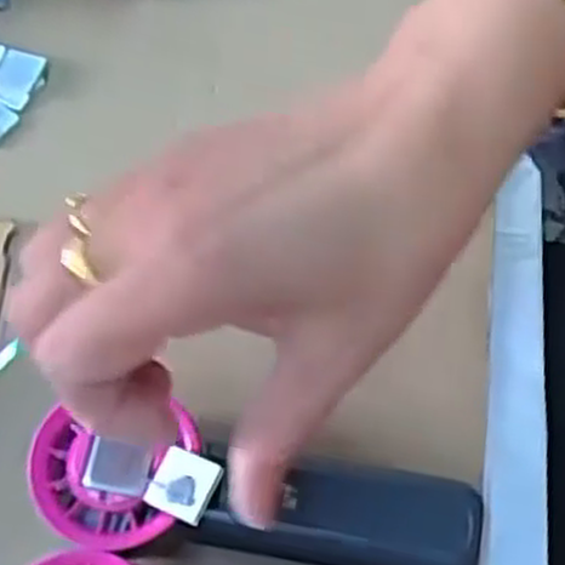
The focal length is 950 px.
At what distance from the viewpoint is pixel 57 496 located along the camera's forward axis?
1.084 feet

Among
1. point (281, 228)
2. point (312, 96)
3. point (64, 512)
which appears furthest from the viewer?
point (312, 96)

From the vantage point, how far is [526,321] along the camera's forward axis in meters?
0.393

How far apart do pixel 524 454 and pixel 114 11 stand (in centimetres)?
28.5

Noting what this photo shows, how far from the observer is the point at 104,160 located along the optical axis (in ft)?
1.438

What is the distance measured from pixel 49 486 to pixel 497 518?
0.167m

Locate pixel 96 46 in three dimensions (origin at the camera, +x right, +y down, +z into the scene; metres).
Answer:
(-0.090, -0.114, 0.462)

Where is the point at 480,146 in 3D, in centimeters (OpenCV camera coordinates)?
(5.4, -3.7, 25.6)

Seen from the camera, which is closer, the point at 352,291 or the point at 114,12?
the point at 352,291

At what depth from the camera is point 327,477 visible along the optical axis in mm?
345

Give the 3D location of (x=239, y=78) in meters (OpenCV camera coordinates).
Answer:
(-0.020, -0.097, 0.452)

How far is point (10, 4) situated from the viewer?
1.561 ft

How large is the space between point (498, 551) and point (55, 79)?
290mm

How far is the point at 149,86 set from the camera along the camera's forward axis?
1.483 feet

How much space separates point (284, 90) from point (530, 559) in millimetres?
234

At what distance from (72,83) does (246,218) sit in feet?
0.786

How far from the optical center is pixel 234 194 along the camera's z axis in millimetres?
246

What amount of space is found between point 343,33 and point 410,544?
9.54 inches

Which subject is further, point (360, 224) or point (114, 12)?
point (114, 12)

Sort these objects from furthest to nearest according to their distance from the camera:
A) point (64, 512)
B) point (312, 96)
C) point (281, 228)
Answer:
point (312, 96), point (64, 512), point (281, 228)

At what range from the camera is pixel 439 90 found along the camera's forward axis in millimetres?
259

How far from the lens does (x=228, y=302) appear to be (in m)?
0.250

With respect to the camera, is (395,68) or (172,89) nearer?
(395,68)
